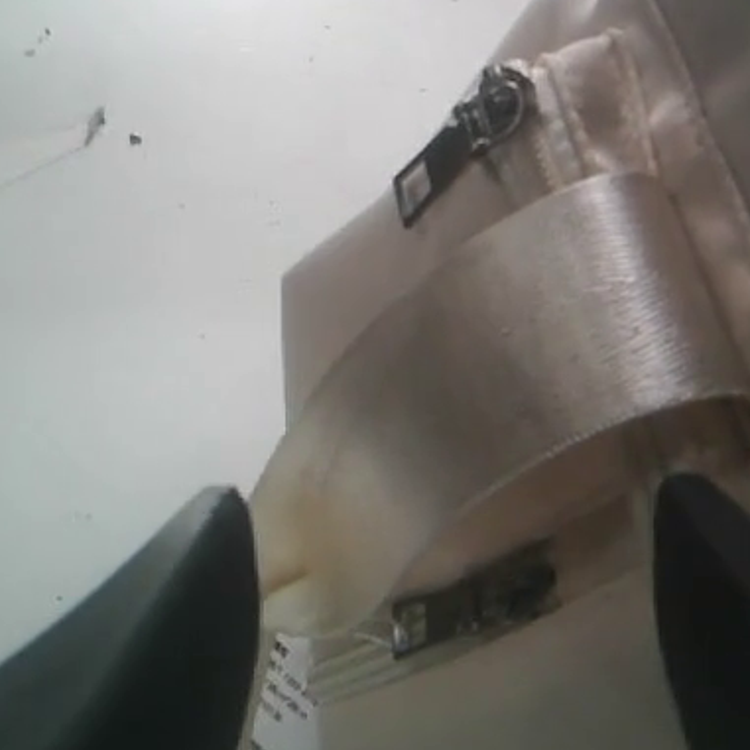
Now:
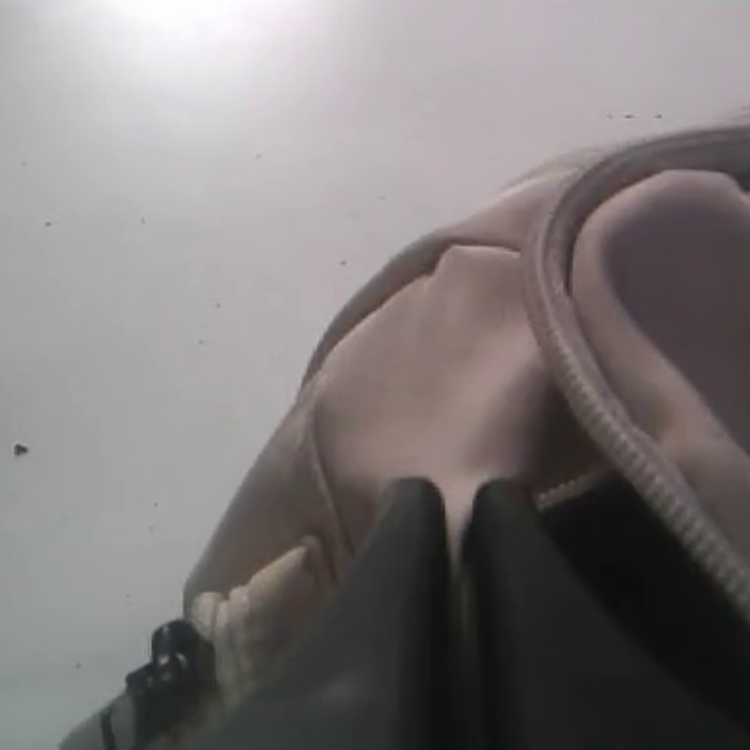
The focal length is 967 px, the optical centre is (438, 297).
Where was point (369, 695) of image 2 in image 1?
on the gripper
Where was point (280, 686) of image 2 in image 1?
on the gripper
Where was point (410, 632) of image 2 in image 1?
on the gripper
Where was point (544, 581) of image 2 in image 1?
on the gripper
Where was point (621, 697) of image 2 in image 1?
on the gripper
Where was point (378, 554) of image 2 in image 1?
on the gripper
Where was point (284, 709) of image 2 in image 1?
on the gripper
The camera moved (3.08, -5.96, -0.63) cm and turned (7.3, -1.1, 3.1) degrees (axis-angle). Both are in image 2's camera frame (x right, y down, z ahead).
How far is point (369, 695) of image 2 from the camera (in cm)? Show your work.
Match in image 1: it moves with the camera, so can't triangulate
Estimated depth ≈ 7.4 cm
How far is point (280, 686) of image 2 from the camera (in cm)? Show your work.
Match in image 1: it moves with the camera, so can't triangulate
Estimated depth ≈ 7.6 cm
